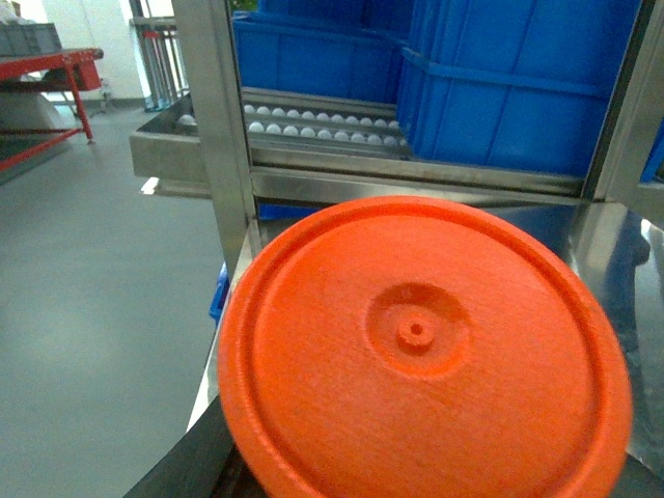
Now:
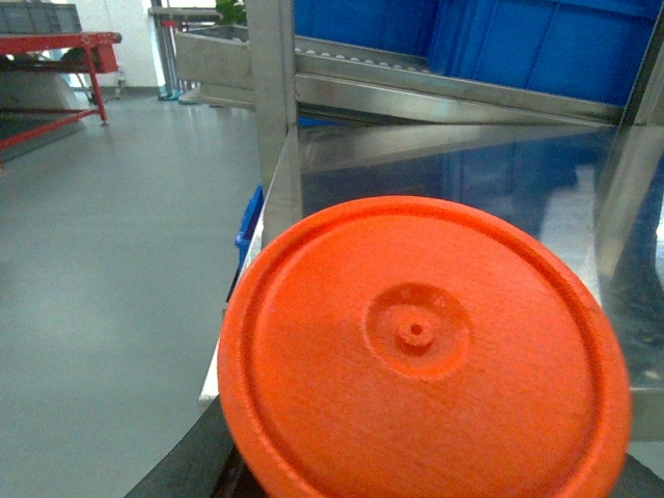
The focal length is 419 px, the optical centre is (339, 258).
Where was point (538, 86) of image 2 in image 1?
[499, 159]
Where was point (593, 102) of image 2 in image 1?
[554, 175]
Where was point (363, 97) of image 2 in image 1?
[322, 187]
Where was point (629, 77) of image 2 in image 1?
[587, 149]
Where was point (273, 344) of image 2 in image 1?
moved
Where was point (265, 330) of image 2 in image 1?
moved
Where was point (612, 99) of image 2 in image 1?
[573, 169]
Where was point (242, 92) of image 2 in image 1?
[201, 185]
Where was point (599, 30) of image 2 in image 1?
[554, 108]
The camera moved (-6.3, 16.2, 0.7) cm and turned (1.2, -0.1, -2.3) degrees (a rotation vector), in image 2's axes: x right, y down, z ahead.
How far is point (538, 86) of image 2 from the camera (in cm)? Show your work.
In image 1: (499, 159)
Lens distortion: small
Corrected for the turn = (499, 159) rotated by (-1.2, 0.1, 2.3) degrees = (503, 175)
Shift in y = 175 − 86 = 89 px
Pixels from centre = 175 − 258 = -83 px
Depth = (focal length × move down − pixels from centre × move ahead) / shift = (419 × 16.2 − (-83) × 0.7) / 89 = (6787.8 − (-58.1)) / 89 = 6845.9 / 89 = 76.9 cm
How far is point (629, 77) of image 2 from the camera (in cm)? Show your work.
In image 1: (587, 149)
Lens distortion: small
Corrected for the turn = (587, 149) rotated by (-1.2, 0.1, 2.3) degrees = (591, 168)
Shift in y = 168 − 77 = 91 px
Pixels from centre = 168 − 258 = -90 px
Depth = (focal length × move down − pixels from centre × move ahead) / shift = (419 × 16.2 − (-90) × 0.7) / 91 = (6787.8 − (-63)) / 91 = 6850.8 / 91 = 75.3 cm
